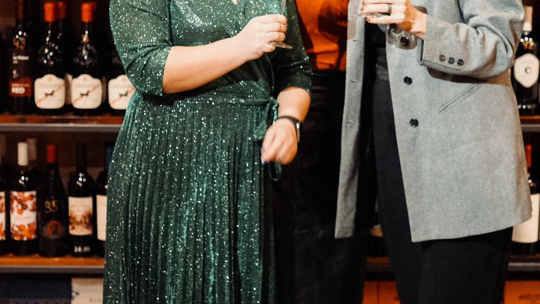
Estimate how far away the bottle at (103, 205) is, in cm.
373.7
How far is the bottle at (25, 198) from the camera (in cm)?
384.1
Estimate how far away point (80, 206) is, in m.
3.728
